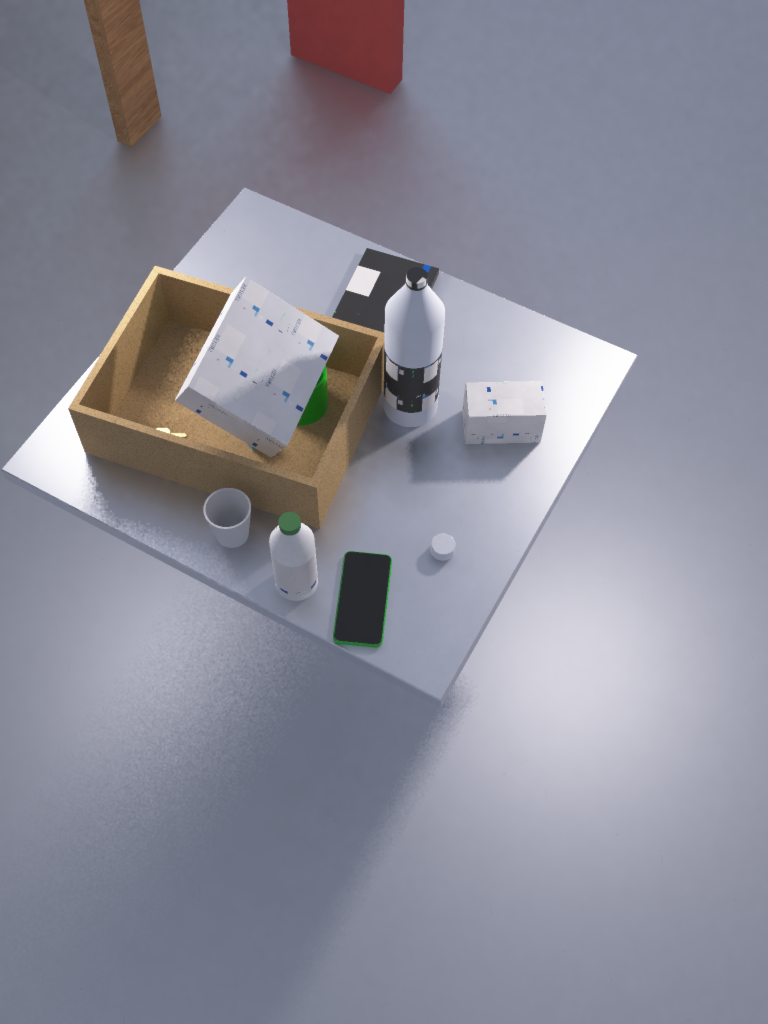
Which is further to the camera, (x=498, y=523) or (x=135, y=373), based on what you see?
(x=135, y=373)

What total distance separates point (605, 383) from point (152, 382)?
0.744 m

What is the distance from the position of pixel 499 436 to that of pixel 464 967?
1022 mm

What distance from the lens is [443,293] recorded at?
2.032 m

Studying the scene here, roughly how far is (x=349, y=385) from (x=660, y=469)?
108.4 centimetres

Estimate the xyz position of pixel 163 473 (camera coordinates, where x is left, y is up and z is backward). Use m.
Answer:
(0.342, 0.060, -1.824)

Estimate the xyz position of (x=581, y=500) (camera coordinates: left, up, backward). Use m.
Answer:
(-0.454, 0.026, -2.702)

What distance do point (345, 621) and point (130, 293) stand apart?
5.217 ft

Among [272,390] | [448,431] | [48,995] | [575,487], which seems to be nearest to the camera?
[272,390]

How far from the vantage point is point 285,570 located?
1652 millimetres

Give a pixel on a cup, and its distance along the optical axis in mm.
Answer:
(228, 514), 1784 mm

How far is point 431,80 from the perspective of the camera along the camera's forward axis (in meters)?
3.414

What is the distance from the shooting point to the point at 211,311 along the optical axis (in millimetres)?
1929

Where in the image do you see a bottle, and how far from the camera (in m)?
(293, 558), 1.622 m

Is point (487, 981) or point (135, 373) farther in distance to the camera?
point (487, 981)

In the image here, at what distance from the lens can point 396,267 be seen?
204.2 cm

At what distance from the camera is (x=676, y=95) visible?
133.56 inches

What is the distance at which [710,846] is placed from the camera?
2.306m

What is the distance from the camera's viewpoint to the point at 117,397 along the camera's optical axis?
1.887 m
